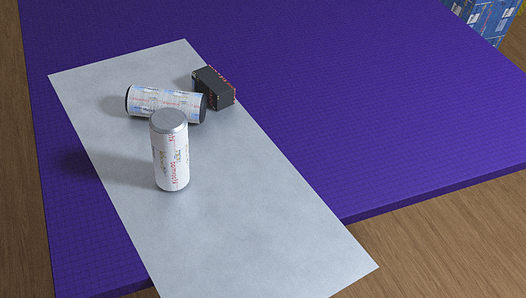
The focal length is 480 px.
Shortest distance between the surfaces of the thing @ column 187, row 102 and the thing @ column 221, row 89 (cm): 1.4
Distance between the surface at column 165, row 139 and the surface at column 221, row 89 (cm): 23.2
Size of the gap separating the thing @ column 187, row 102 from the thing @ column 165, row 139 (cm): 9.1
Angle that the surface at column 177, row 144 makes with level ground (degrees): 90
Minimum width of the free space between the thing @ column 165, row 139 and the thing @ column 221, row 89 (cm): 14.7
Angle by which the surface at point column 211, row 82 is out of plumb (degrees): 90
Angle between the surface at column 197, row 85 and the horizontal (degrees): 90
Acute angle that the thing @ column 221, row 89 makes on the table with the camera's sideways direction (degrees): 51
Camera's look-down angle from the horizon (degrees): 47
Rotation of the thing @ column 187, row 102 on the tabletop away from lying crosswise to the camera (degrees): 5
